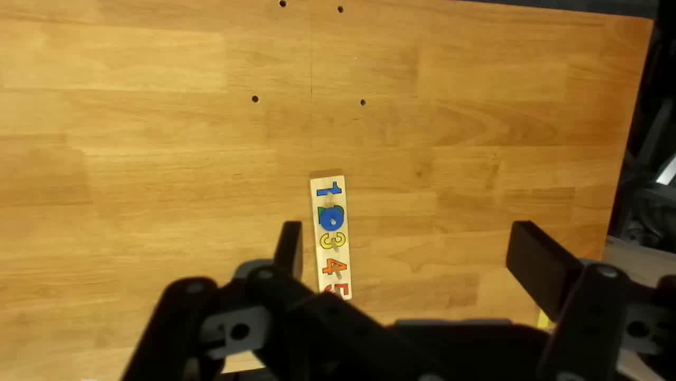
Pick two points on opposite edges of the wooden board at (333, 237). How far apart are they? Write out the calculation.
Actual span ≈ 5.5 cm
Endpoints: (315, 239), (349, 237)
Span in pixels = √((349 - 315)² + (239 - 237)²) = 34 px
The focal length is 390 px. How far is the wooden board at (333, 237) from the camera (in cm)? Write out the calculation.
Depth = focal length · actual span / span in pixels = 390 · 5.5 / 34 = 63.1 cm
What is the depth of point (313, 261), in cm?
63.1
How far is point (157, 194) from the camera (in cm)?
55.6
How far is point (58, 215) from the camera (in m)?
0.534
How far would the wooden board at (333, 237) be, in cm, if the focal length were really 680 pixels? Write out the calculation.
Depth = focal length · actual span / span in pixels = 680 · 5.5 / 34 = 110.0 cm
